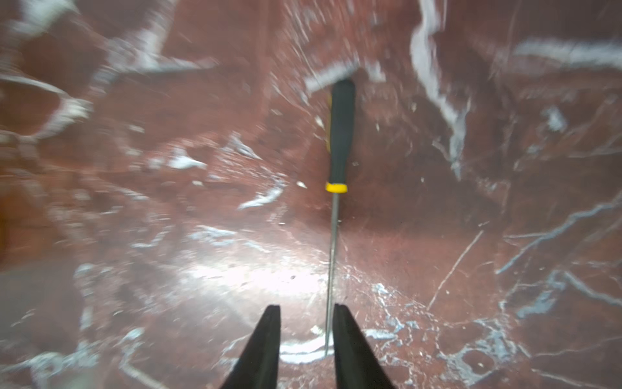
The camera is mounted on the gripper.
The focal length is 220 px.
(1) Does aligning the hand with the thin grey shaft involve moving right?
[a] Yes [b] No
Solution: a
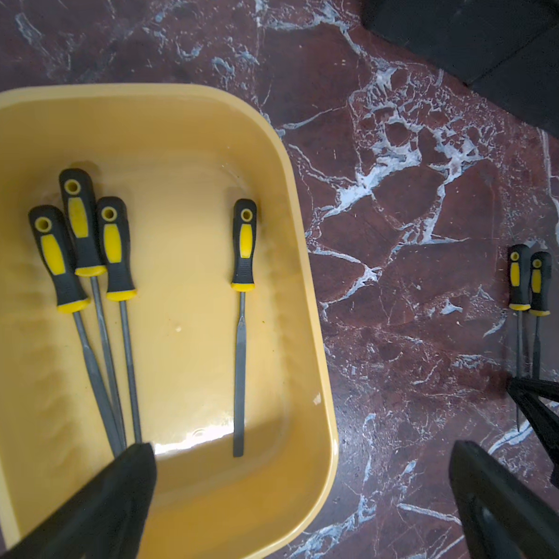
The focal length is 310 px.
(2) Does aligning the hand with the thin grey shaft at (92, 367) involve moving right?
[a] Yes [b] No
Solution: b
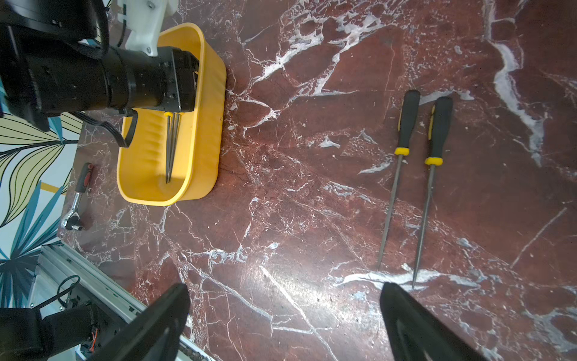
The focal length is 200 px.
(3) Does aligning the hand with the thin grey shaft at (399, 161) involve moving right?
[a] No [b] Yes
Solution: b
